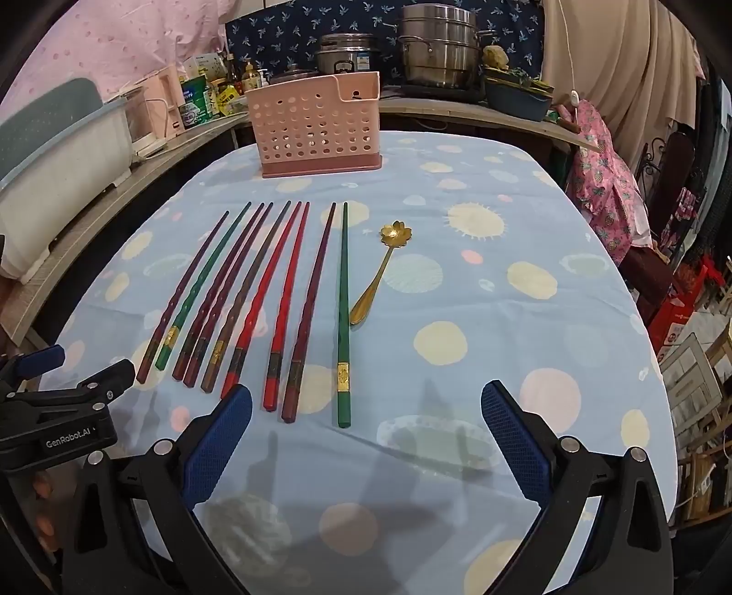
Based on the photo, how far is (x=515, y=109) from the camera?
2.002 feet

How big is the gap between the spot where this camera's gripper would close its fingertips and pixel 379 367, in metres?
0.044

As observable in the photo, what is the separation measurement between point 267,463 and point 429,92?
39.21 inches

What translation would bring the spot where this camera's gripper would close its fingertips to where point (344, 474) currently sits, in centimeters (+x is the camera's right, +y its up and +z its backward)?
(-1.4, -5.1, -0.1)

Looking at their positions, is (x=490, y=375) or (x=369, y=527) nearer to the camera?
(x=369, y=527)

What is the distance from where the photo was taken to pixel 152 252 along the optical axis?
286 millimetres

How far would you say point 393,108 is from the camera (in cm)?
60.2

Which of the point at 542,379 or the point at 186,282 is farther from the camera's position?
the point at 186,282

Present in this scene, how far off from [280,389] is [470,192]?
300 mm

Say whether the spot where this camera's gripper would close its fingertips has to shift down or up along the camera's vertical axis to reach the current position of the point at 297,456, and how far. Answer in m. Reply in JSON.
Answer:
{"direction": "down", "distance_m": 0.046}

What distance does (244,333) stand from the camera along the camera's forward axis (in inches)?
7.59

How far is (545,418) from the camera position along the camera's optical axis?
0.138 m

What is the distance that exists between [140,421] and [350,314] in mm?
183

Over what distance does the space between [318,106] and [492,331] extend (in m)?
0.339

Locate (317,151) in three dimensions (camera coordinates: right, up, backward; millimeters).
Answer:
(-71, 219, -352)

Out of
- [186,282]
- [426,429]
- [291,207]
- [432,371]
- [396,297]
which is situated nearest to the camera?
[426,429]

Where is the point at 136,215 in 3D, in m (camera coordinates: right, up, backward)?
(-0.576, 0.228, -0.502)

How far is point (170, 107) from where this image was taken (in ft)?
1.696

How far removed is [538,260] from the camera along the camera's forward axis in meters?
0.228

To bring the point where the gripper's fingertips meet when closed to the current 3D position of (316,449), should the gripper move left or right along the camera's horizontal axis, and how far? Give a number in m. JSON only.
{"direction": "left", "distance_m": 0.029}

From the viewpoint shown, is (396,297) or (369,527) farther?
(396,297)

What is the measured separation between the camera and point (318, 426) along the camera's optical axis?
149 mm

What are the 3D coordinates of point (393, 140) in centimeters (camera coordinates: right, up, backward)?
(4.8, 31.4, -46.8)

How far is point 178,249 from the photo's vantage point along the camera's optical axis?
0.280 m

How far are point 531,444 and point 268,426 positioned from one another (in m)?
0.139

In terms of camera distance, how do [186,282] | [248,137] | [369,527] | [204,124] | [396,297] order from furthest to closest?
[248,137] → [204,124] → [186,282] → [396,297] → [369,527]

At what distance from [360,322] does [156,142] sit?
756mm
